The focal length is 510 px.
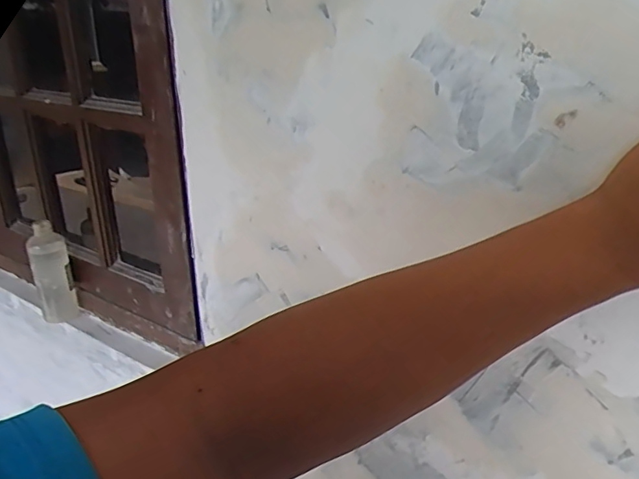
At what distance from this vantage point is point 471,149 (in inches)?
13.46

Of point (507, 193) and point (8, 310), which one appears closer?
point (507, 193)

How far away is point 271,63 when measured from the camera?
16.29 inches

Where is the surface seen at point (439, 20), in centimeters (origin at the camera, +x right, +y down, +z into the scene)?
(7.7, -14.1, 32.5)

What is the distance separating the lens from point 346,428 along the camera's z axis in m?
0.267

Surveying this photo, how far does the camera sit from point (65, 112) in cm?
63.5

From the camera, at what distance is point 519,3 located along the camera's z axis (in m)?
0.299

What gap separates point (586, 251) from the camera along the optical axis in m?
0.261

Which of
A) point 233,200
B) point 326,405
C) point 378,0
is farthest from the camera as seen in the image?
point 233,200

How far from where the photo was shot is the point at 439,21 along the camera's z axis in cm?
32.6

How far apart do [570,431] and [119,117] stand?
1.741 feet

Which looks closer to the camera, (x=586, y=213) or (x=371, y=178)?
(x=586, y=213)

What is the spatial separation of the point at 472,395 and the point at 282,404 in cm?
21.5

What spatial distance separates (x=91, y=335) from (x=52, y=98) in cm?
33.1

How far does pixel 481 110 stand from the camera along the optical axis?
0.331 meters

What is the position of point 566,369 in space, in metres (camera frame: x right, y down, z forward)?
(0.173, 0.091, 0.355)

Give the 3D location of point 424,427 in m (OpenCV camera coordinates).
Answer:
(0.091, 0.163, 0.440)

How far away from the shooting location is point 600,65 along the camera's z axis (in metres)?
0.286

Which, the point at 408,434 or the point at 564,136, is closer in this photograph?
the point at 564,136

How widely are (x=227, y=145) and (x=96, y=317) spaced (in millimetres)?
441

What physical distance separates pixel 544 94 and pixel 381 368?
193mm

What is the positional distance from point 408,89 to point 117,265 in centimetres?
50.0

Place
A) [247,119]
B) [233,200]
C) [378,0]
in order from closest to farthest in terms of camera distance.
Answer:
[378,0] < [247,119] < [233,200]
